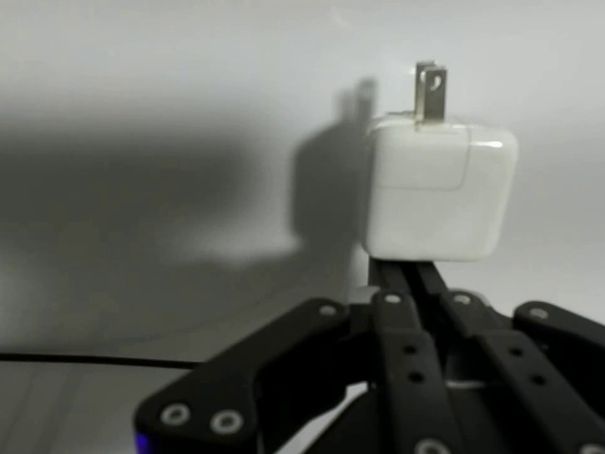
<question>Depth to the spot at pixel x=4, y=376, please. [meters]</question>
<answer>0.237 m</answer>
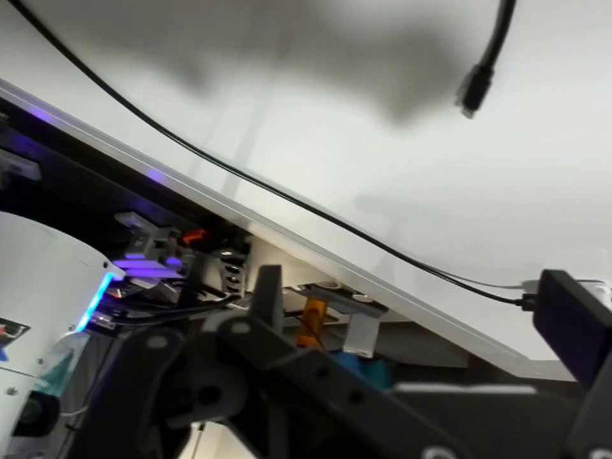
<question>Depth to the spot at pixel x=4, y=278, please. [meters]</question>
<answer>0.454 m</answer>
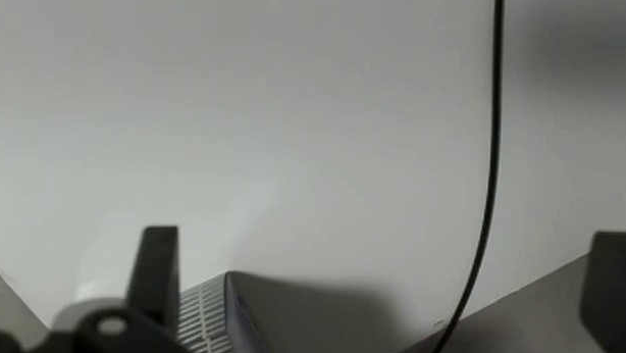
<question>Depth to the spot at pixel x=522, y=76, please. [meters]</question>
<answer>0.422 m</answer>
